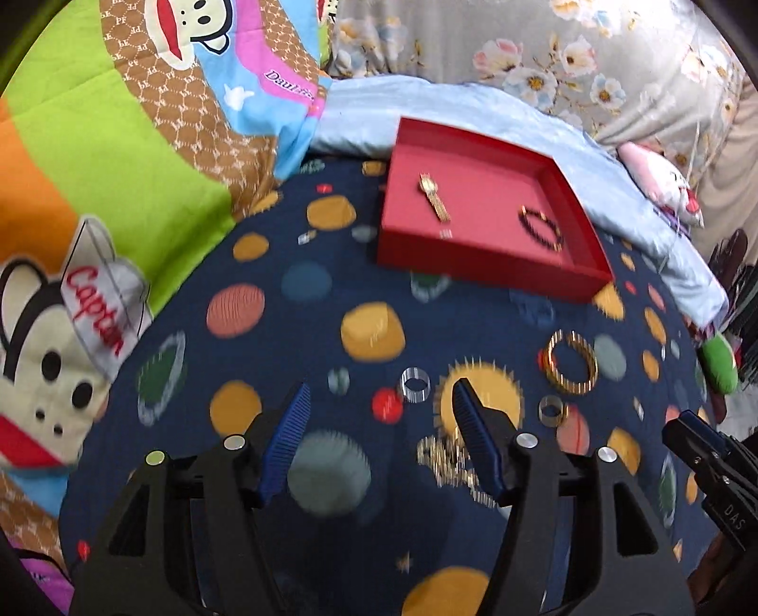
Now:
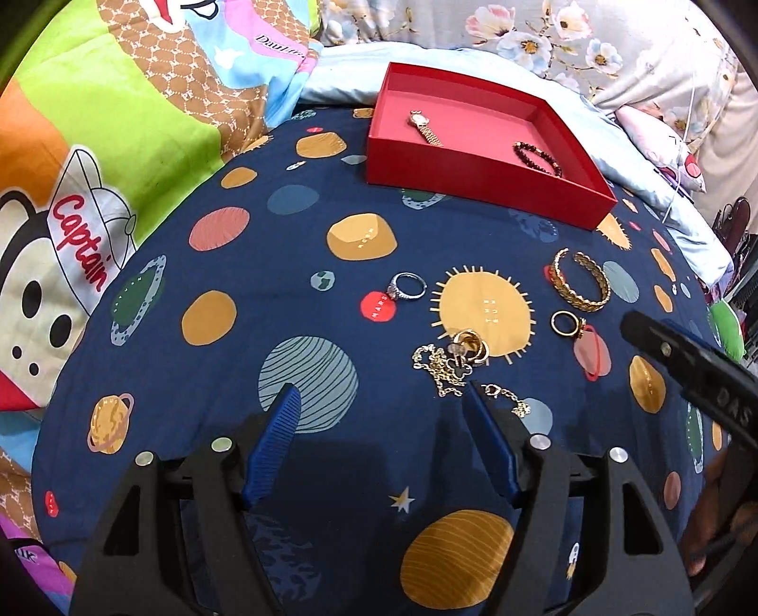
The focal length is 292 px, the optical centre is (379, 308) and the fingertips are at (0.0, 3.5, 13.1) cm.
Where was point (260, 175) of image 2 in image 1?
[273, 247]
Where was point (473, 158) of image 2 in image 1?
[480, 250]
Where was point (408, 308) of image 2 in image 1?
[413, 412]
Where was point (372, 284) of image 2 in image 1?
[383, 382]
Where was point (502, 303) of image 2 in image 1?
[497, 393]
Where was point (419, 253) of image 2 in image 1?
[425, 349]
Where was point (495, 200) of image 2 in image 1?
[498, 282]
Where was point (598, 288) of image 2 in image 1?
[586, 370]
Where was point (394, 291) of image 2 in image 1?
[402, 389]
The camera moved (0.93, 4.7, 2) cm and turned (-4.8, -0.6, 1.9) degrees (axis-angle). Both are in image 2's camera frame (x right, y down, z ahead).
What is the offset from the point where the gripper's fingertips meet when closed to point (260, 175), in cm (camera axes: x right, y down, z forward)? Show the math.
Same point in image 1: (273, 247)
Lens distortion: too large to triangulate
Estimated depth: about 23.4 cm
Right of the camera: about -11.0 cm
Down from the camera: about -12.3 cm
Offset = (right, down, depth) - fingertips = (-11.0, -12.3, 23.4) - (0.0, 3.5, 13.1) = (-11.0, -15.8, 10.3) cm
Is that point where the fingertips would close? no
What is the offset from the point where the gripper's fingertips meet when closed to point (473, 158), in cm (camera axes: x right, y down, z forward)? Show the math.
Same point in image 1: (480, 250)
Lens distortion: too large to triangulate
Estimated depth: about 19.3 cm
Right of the camera: about 7.2 cm
Down from the camera: about -11.4 cm
Offset = (right, down, depth) - fingertips = (7.2, -11.4, 19.3) - (0.0, 3.5, 13.1) = (7.2, -14.9, 6.2) cm
Is that point where the fingertips would close? no
